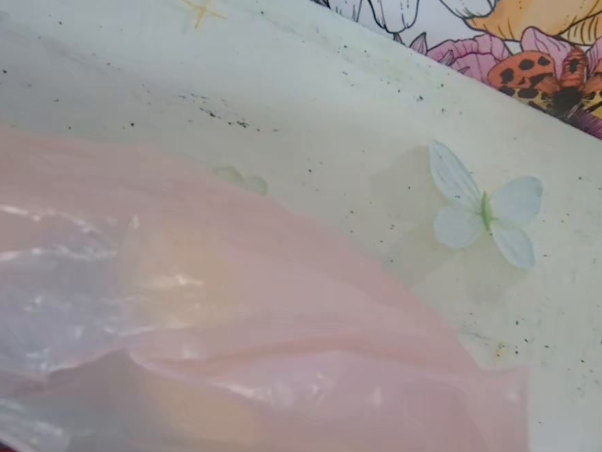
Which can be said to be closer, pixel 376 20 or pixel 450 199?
pixel 450 199

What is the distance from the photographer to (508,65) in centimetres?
40.3

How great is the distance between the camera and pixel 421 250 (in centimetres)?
32.8

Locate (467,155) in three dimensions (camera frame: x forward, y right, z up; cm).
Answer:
(37.0, 13.5, 5.1)

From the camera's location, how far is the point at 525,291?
13.09 inches

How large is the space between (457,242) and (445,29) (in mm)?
169

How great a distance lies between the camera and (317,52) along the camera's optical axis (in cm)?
37.9

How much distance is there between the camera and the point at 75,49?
336 millimetres

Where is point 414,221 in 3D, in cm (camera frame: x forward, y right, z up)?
(33.6, 8.4, 0.1)

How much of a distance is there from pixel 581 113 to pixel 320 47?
24.7 centimetres

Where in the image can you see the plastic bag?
[201,367]

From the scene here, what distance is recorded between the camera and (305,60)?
1.223ft

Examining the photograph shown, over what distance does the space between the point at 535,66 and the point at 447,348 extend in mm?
248

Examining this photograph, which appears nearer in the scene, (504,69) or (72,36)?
(72,36)

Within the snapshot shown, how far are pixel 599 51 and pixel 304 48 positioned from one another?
0.769ft

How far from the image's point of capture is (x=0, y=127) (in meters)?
0.295

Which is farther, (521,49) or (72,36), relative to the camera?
(521,49)

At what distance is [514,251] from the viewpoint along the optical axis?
0.345 meters
